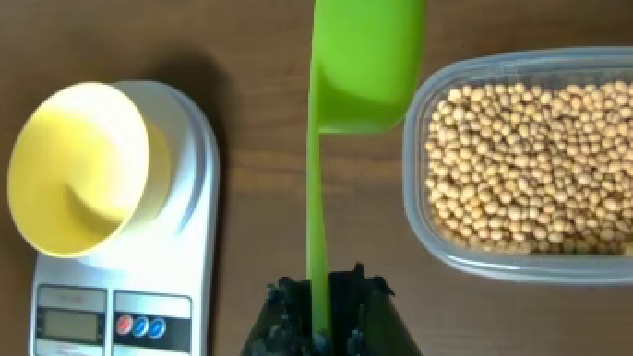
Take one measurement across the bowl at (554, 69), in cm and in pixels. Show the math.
Actual span ≈ 12.1 cm
Opposite edges: (573, 48), (573, 283)
Apparent span = 283 − 48 = 235 px
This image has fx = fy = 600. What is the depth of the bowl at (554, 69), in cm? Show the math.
Depth = focal length × actual span / apparent span = 600 × 12.1 / 235 = 30.9 cm
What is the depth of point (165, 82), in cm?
50.2
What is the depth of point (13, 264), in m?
0.509
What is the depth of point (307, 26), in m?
0.467
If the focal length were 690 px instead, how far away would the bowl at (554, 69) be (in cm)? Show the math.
Depth = focal length × actual span / apparent span = 690 × 12.1 / 235 = 35.5 cm
